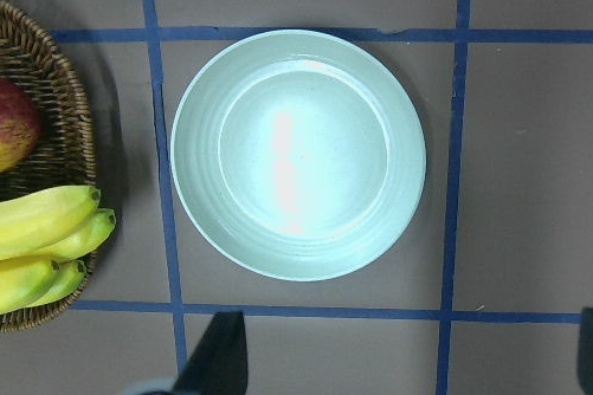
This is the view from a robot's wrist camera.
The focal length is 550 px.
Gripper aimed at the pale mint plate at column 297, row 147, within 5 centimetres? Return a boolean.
False
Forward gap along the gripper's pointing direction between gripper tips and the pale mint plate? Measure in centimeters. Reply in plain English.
28.8 centimetres in the pointing direction.
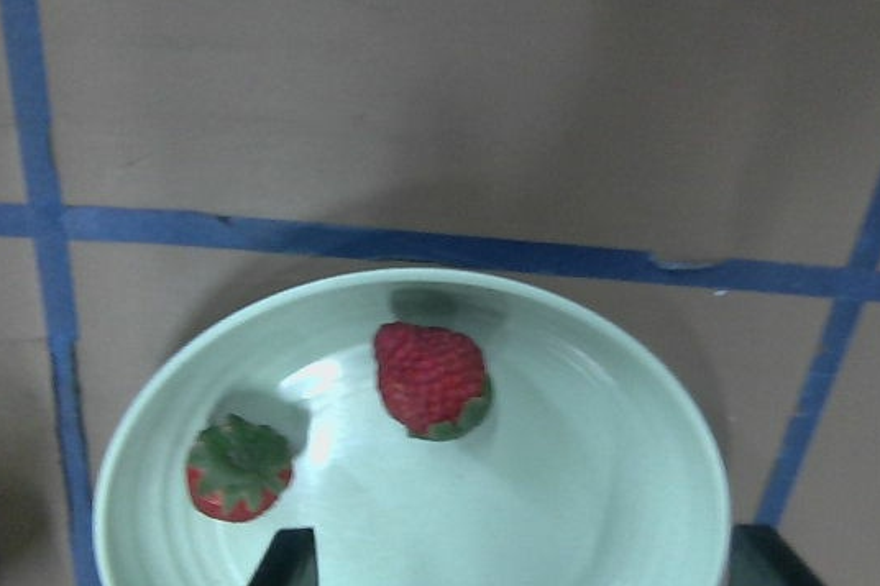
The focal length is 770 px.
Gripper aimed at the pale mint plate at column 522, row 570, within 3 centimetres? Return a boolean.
False
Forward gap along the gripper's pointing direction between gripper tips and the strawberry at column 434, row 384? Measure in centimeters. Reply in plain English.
5.0 centimetres in the pointing direction.
